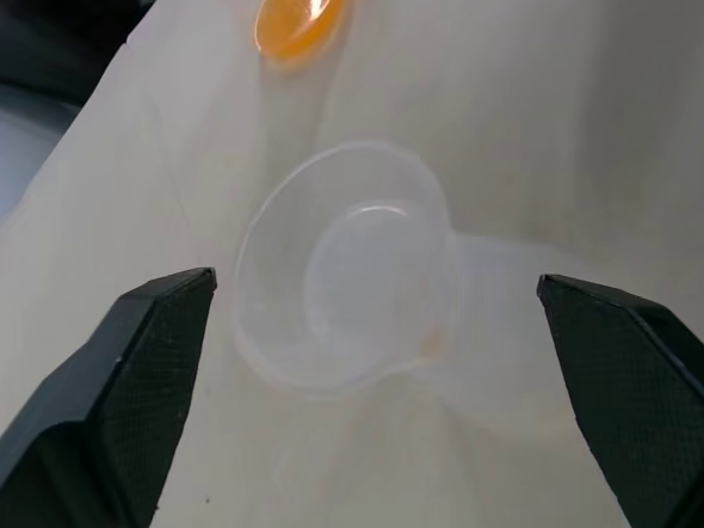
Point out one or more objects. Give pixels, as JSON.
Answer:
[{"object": "funnel", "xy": [344, 278]}]

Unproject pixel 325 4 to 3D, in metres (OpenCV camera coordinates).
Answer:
(-0.020, -0.193, 0.345)

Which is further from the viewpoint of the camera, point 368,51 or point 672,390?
point 368,51

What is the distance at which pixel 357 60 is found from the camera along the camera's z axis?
1.062 feet

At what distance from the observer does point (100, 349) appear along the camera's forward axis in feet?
0.21

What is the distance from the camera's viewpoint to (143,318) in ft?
0.23

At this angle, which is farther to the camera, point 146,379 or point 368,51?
point 368,51

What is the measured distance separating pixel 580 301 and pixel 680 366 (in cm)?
2.6

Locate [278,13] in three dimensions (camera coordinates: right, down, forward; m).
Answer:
(-0.061, -0.210, 0.388)

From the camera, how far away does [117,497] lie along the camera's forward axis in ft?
0.21

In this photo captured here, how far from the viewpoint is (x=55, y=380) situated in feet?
0.20

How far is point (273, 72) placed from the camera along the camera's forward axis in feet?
1.24

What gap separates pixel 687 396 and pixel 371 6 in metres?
0.34

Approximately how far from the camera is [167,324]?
75 mm

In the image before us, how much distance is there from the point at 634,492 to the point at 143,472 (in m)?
0.07

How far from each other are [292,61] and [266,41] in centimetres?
4.3

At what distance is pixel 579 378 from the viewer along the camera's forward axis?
9.0 centimetres
